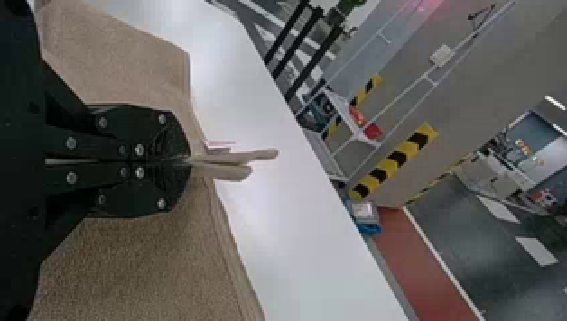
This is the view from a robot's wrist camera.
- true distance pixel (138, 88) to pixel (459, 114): 80.4 inches
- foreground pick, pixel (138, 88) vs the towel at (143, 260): the towel at (143, 260)
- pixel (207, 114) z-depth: 16.3 inches
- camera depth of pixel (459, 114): 74.6 inches
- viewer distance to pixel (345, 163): 93.2 inches
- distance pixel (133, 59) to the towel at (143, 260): 9.9 inches
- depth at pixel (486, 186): 249.7 inches
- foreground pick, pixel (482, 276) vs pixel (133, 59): pixel (133, 59)
